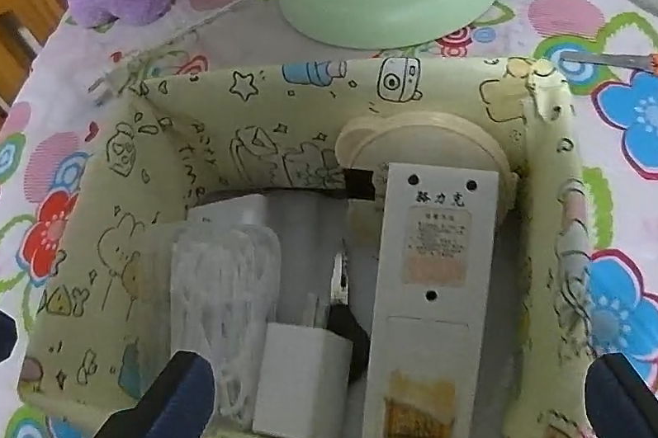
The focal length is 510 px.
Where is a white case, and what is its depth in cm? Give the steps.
Pixel: (436, 249)
Edges: (375, 306), (483, 318)
Apparent size = √((483 − 375)² + (318 − 306)²) = 109 px
Physical size ≈ 4.2 cm
Depth = focal length × physical size / apparent size = 510 × 4.2 / 109 = 19.7 cm
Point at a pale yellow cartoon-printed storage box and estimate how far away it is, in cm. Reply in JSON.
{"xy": [197, 138], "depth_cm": 23.6}
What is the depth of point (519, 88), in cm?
18.9
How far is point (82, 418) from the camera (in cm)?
13.9
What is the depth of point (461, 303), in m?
0.192
